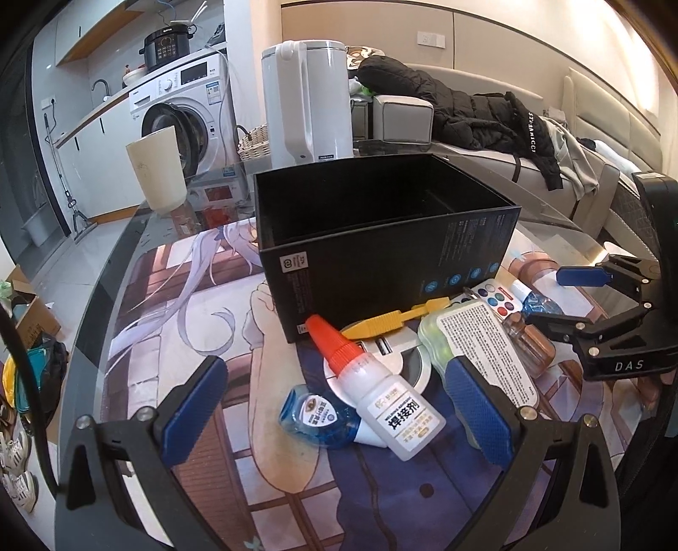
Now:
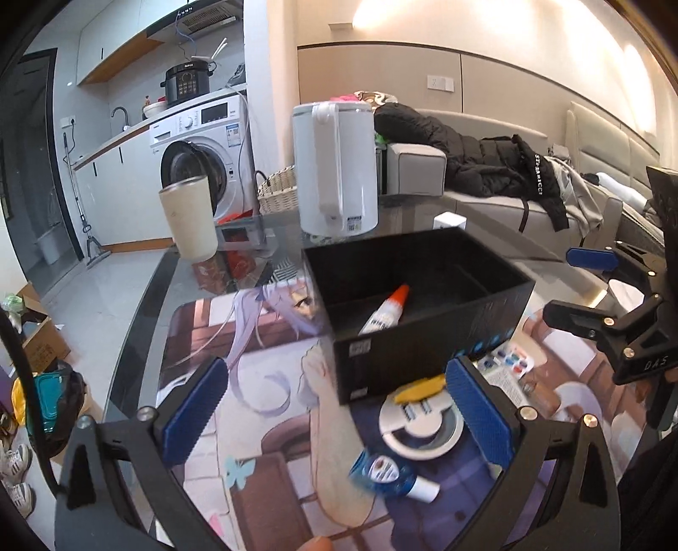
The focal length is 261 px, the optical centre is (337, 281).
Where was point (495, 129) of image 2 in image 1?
[488, 86]
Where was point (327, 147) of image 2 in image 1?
[291, 82]
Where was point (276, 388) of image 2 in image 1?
[221, 326]
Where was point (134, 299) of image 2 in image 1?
hidden
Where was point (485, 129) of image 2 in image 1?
[477, 86]
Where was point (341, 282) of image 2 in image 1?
[298, 212]
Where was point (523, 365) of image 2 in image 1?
[510, 307]
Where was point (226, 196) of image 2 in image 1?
[208, 154]
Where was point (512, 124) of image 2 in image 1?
[506, 83]
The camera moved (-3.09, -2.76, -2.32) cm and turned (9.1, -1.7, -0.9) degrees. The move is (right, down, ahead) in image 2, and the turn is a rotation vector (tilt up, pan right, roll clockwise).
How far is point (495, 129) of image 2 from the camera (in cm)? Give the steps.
Match in image 1: (488, 86)
Lens distortion: too large to triangulate
Depth ≈ 118.6 cm
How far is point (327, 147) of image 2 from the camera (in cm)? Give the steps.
Match in image 1: (291, 82)
Lens distortion: too large to triangulate
Depth ≈ 30.1 cm
